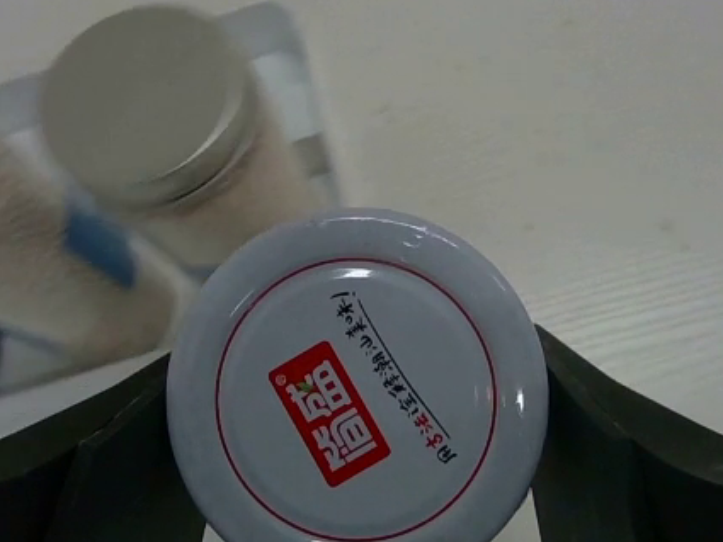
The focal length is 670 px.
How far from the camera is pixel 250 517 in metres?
0.099

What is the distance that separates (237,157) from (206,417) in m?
0.104

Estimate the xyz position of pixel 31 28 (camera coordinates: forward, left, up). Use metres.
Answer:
(0.396, 0.194, 0.143)

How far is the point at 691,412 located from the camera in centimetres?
26.8

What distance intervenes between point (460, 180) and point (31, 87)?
0.220 meters

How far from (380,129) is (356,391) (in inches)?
9.85

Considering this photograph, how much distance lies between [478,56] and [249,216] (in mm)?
187

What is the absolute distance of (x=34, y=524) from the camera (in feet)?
0.235

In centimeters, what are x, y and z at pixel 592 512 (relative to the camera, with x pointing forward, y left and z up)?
(9.0, -3.2, -3.3)

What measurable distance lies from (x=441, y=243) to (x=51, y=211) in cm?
17.9

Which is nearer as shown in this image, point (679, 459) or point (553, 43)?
point (679, 459)

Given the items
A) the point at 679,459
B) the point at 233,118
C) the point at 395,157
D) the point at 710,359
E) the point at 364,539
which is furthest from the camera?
the point at 395,157

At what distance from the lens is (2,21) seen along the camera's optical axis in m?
0.402

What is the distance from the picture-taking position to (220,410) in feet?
0.334

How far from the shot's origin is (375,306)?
0.104 meters

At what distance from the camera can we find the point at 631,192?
0.303 m

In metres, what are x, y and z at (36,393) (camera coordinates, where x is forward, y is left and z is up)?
(0.284, 0.135, -0.051)

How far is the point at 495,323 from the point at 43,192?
0.623 ft

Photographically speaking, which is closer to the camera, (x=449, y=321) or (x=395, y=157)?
(x=449, y=321)

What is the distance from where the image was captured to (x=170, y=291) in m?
0.322

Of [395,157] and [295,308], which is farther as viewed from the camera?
[395,157]

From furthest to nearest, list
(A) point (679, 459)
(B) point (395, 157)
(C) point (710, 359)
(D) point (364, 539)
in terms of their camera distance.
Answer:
(B) point (395, 157) → (C) point (710, 359) → (D) point (364, 539) → (A) point (679, 459)

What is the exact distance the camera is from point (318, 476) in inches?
3.91
